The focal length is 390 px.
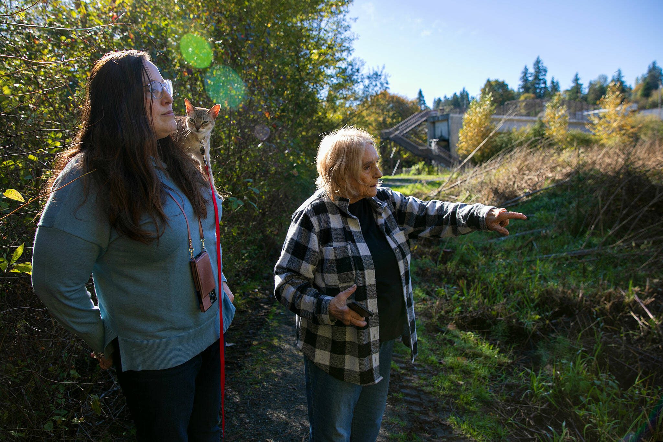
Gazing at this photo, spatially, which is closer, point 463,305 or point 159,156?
point 159,156

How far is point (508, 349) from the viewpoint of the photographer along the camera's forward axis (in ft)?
14.2

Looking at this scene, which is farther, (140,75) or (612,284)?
(612,284)

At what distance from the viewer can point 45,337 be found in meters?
2.08

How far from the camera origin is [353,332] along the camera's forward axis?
1.91 meters

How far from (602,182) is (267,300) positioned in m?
6.55

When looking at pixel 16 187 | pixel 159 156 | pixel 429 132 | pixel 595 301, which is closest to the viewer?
pixel 159 156

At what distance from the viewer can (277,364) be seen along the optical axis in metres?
3.61

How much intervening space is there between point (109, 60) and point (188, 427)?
1593 mm

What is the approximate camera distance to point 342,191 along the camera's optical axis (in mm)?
1986

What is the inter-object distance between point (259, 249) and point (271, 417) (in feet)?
10.1

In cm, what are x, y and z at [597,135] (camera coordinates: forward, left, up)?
(2209, -1506, 482)

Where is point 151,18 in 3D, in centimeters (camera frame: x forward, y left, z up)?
(390, 180, 202)

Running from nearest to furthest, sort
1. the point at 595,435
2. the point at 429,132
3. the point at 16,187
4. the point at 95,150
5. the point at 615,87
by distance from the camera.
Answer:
the point at 95,150 → the point at 16,187 → the point at 595,435 → the point at 615,87 → the point at 429,132

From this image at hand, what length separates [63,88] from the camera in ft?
8.50

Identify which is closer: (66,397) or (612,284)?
(66,397)

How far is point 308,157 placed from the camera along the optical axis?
6.67 metres

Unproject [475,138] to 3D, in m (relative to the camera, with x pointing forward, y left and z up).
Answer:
(22.80, -8.41, 4.80)

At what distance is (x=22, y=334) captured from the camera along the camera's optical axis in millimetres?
1931

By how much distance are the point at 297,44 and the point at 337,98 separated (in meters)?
2.33

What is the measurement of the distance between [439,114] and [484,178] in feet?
78.8

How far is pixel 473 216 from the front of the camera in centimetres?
211

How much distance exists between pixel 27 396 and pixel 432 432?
2.60 meters
